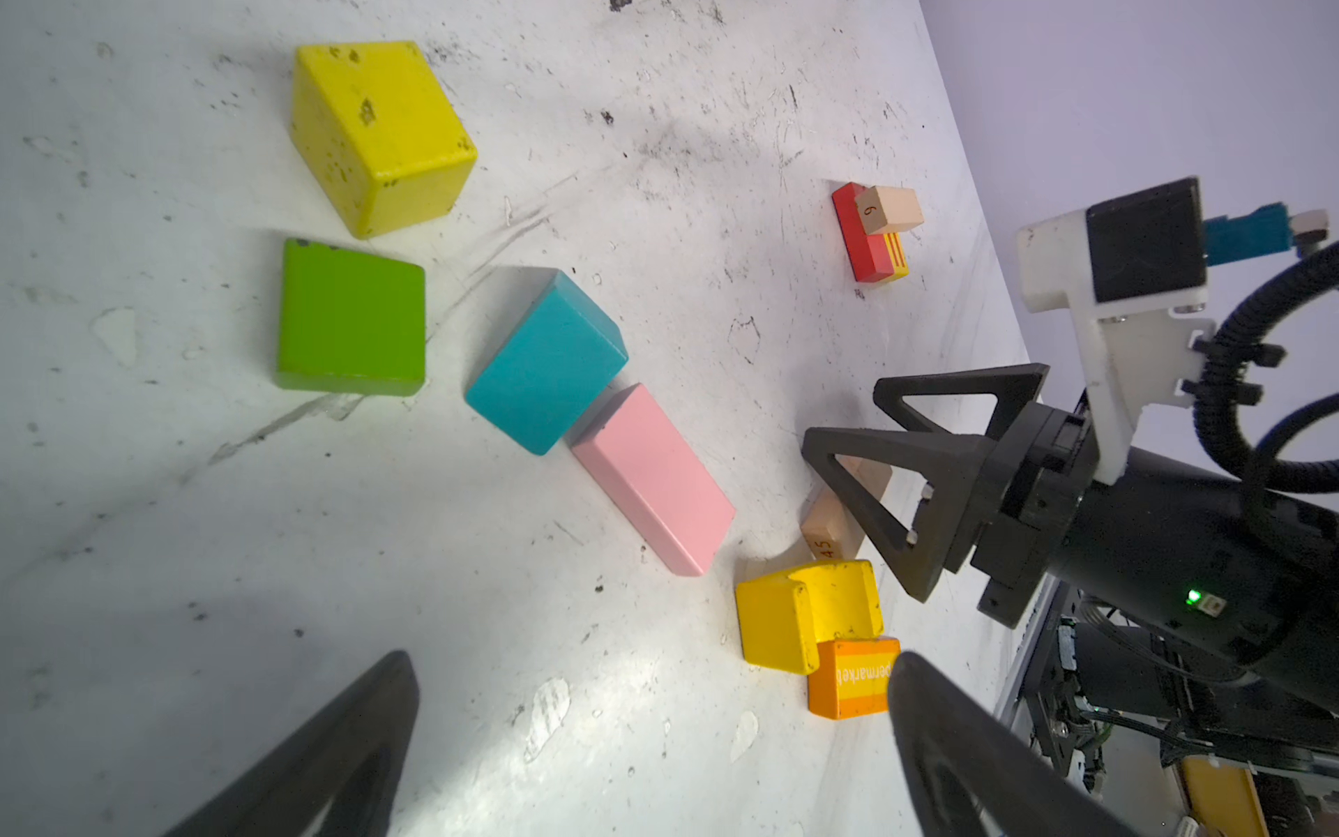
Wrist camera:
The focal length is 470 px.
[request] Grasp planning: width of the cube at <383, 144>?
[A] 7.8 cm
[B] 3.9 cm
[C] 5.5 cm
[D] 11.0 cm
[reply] B
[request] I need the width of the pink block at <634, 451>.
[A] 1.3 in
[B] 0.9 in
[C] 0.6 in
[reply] A
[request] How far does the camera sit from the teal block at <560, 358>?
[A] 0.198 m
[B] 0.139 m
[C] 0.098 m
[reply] B
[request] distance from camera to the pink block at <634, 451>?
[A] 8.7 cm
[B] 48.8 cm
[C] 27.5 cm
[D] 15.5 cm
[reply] D
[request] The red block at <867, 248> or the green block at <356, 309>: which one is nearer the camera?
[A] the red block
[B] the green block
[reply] B
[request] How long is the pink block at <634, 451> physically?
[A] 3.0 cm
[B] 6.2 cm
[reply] B
